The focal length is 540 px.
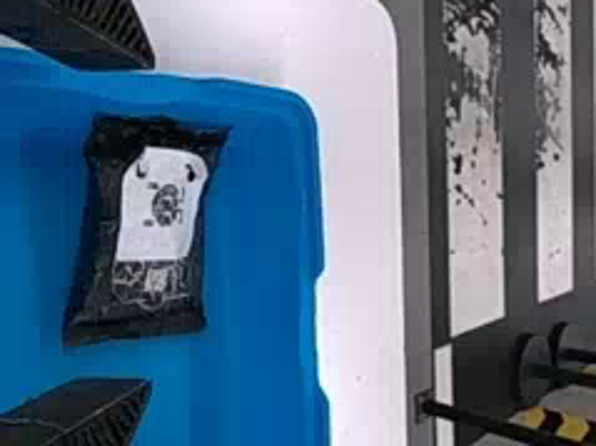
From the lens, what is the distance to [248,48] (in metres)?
0.409

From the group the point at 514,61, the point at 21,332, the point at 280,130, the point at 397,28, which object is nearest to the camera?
the point at 21,332

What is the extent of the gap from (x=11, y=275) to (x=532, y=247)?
2.388m

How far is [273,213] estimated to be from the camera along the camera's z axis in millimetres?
366

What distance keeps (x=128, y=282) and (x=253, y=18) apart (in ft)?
0.718

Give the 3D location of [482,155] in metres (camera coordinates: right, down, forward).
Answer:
(0.723, -0.264, 2.051)

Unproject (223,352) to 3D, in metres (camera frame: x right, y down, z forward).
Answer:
(-0.053, 0.094, 0.398)

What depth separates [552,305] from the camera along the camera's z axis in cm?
250.8

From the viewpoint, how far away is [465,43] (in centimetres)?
195.7

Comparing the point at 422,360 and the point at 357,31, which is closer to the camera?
the point at 357,31

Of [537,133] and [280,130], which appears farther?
[537,133]

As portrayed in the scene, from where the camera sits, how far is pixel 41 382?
1.055 ft

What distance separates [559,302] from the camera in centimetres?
256.6

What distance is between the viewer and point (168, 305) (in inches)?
13.51

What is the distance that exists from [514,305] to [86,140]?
2.235m

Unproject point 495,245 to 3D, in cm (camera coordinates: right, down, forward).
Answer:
(80.4, 9.2, 213.2)

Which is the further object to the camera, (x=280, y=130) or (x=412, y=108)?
(x=412, y=108)

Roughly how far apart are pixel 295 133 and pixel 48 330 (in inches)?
7.38

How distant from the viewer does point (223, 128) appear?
1.164ft

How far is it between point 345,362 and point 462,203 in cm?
160.8

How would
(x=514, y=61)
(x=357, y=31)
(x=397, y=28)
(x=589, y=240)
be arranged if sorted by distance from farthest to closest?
(x=589, y=240) → (x=514, y=61) → (x=397, y=28) → (x=357, y=31)

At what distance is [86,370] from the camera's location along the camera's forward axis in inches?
13.35

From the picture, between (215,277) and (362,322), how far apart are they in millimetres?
164
